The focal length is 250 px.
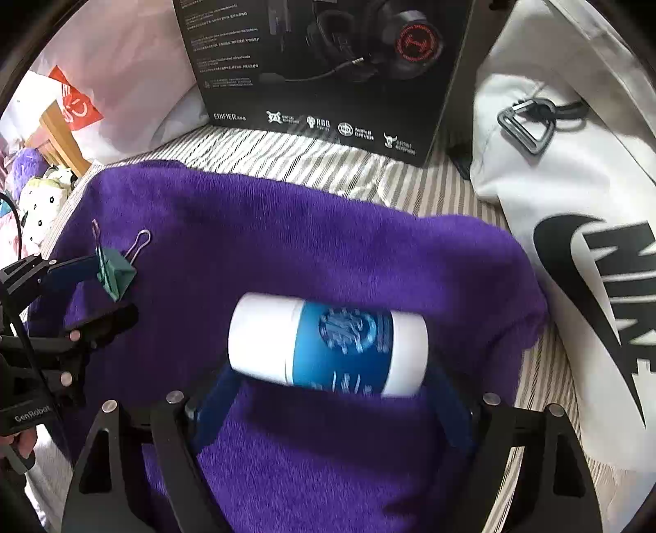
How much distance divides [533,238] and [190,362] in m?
0.203

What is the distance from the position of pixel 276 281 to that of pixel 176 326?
0.216 ft

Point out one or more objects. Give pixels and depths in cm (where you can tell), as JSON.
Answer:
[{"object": "blue label", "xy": [328, 347], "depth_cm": 8.6}, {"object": "white NIKE bag", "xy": [574, 230]}, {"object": "clip", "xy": [117, 273], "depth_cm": 11.8}]

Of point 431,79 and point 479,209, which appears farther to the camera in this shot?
point 479,209

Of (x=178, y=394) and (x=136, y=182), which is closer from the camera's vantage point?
(x=178, y=394)

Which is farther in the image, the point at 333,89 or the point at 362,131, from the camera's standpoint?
the point at 362,131

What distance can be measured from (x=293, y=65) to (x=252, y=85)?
0.044m

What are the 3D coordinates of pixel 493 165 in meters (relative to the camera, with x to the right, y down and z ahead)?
(0.103, -0.073, 0.126)

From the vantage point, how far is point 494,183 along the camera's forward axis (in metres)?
0.131

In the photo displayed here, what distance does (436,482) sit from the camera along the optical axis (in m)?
0.084

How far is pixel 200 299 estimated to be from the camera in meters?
0.128

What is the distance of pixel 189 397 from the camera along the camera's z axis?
0.224ft

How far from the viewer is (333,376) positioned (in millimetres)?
86

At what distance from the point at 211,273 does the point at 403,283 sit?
0.345 feet

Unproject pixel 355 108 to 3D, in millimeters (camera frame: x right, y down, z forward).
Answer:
(16, -120, 148)

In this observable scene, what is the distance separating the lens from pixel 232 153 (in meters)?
0.185

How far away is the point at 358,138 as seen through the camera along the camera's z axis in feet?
0.567

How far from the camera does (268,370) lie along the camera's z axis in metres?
0.088
